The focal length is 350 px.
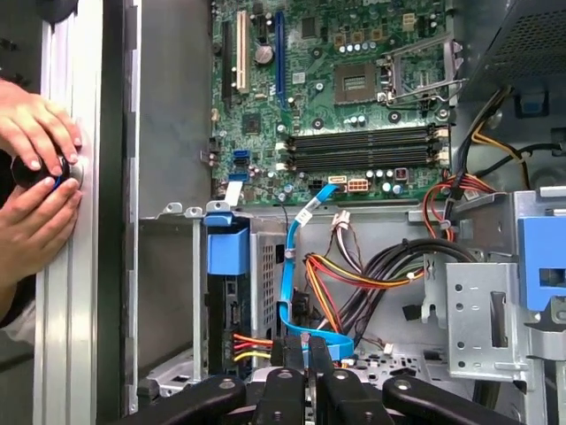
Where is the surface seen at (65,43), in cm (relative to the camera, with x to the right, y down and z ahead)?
(-29.5, -23.5, 47.0)

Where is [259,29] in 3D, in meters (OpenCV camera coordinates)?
(-0.025, -0.200, 0.371)

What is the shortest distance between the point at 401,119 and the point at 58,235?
0.423 metres

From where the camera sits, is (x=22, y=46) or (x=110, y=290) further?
(x=22, y=46)

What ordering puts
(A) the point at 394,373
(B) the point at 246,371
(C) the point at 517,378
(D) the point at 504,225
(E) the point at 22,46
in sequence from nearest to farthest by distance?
(C) the point at 517,378
(D) the point at 504,225
(B) the point at 246,371
(A) the point at 394,373
(E) the point at 22,46

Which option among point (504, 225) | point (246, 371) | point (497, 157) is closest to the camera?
point (504, 225)

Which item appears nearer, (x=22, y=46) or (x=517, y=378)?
(x=517, y=378)

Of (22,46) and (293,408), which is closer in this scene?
(293,408)

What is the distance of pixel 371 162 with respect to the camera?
0.336 meters

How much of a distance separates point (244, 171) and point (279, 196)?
4.8 centimetres

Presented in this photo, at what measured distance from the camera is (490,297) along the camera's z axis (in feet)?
0.593

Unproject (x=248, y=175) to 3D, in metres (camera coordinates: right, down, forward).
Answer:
(-0.037, -0.044, 0.370)

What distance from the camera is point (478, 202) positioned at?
22.2 cm

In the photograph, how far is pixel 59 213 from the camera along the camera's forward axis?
1.397 feet

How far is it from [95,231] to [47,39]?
28.0 cm

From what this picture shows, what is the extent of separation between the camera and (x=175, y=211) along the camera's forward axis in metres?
0.237

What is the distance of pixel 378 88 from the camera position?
1.126 ft

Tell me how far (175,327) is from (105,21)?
0.247 meters

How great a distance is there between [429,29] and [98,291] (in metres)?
0.363

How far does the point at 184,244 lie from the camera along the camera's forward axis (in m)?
0.339

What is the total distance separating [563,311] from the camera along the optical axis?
0.559 feet

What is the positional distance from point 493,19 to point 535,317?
0.611 ft

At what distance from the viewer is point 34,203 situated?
0.409 metres
